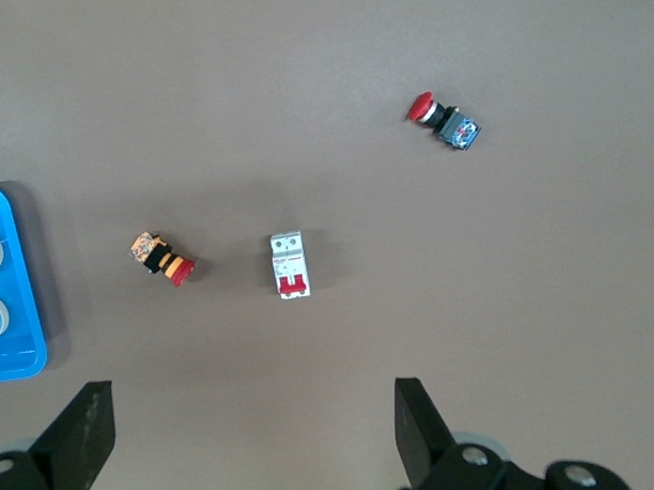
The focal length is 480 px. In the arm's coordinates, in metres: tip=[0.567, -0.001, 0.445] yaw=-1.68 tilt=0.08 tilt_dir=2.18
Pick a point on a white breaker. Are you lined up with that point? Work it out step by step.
White breaker: pixel (290, 267)
Spot straight below the gripper: (294, 202)
Offset right in the picture ≈ -0.002 m
Offset up in the picture ≈ -0.067 m
Picture right, in the arm's axes = (cos(yaw), sin(yaw)) = (cos(-1.68), sin(-1.68)) = (-0.109, -0.994)
Picture up, in the arm's axes = (-sin(yaw), cos(yaw)) = (0.994, -0.109)
Move = offset right × picture right + offset up × picture up = -0.002 × (-0.109, -0.994) + (-0.067) × (0.994, -0.109) = (-0.066, 0.009) m
Goal = tip + move = (0.567, -0.001) + (-0.066, 0.009) = (0.501, 0.008) m
Length of the move = √((-0.066)² + 0.009²) = 0.067 m
Lined up (within 0.02 m)? 0.067 ≥ 0.02, so no
